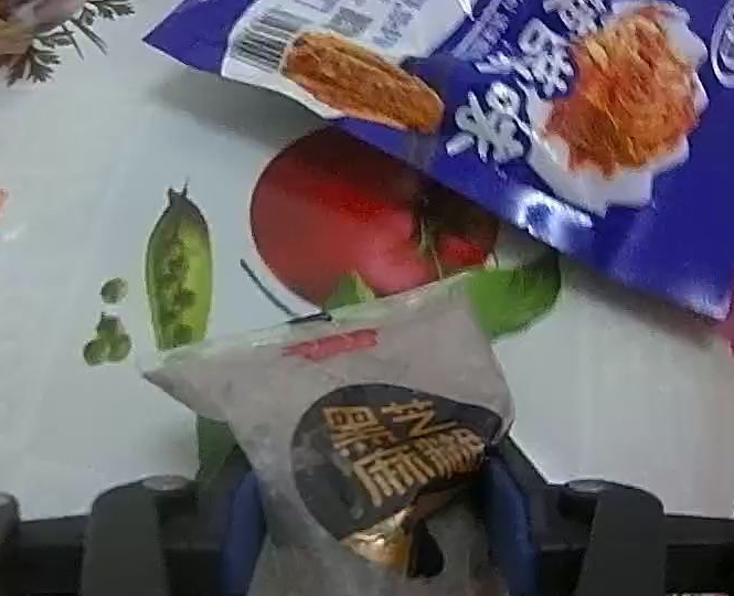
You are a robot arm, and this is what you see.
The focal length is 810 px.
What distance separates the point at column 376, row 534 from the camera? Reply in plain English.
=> Looking through the camera, the point at column 376, row 534 is about 0.118 m away.
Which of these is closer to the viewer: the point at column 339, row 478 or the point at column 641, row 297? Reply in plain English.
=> Looking at the point at column 339, row 478 and the point at column 641, row 297, what sits nearer the lens is the point at column 339, row 478.
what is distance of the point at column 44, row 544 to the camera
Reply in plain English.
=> Seen from the camera, the point at column 44, row 544 lies at a depth of 0.088 m.
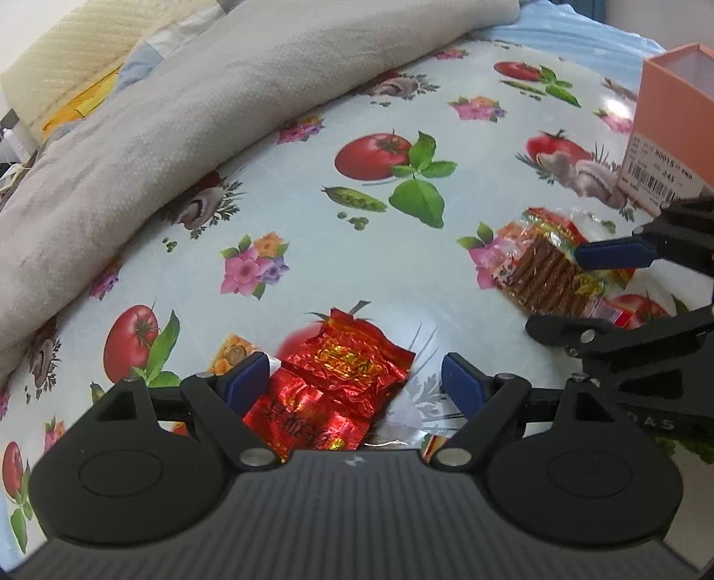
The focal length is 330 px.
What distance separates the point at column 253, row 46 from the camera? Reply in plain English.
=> Looking through the camera, the point at column 253, row 46 is about 0.316 m away.
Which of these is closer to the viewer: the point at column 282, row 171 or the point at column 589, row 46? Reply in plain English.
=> Looking at the point at column 282, row 171 and the point at column 589, row 46, what sits nearer the lens is the point at column 282, row 171.
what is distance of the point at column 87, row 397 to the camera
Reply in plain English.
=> Seen from the camera, the point at column 87, row 397 lies at a depth of 0.197 m.
